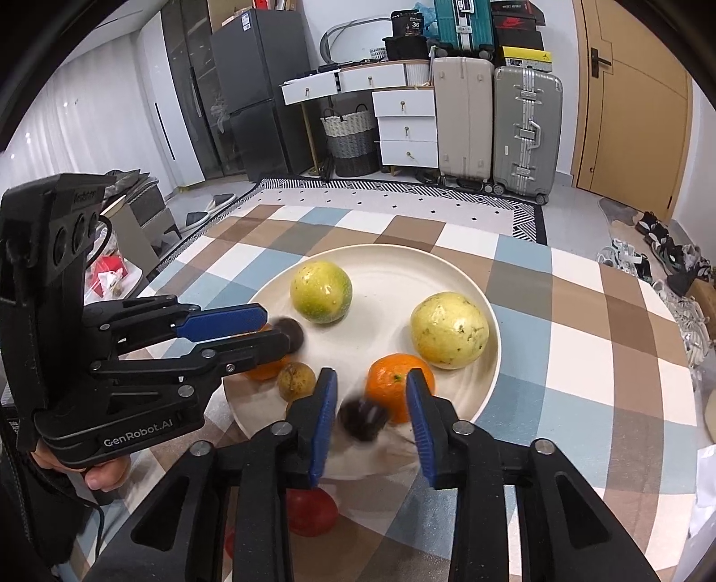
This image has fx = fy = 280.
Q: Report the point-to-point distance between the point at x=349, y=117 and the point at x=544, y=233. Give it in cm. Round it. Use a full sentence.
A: The distance of the point at x=349, y=117 from the point at x=544, y=233 is about 124 centimeters.
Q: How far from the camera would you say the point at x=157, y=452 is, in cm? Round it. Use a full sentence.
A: The z-distance from the camera to the point at x=157, y=452 is 15 centimeters.
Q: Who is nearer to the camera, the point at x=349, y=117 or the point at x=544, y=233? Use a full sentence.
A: Looking at the point at x=349, y=117 and the point at x=544, y=233, the camera sits closer to the point at x=544, y=233.
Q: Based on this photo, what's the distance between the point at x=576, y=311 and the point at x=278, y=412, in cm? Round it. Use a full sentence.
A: Between the point at x=576, y=311 and the point at x=278, y=412, the distance is 26 centimeters.
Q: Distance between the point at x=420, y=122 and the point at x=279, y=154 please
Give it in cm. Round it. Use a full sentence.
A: The segment joining the point at x=420, y=122 and the point at x=279, y=154 has a length of 105 centimeters.
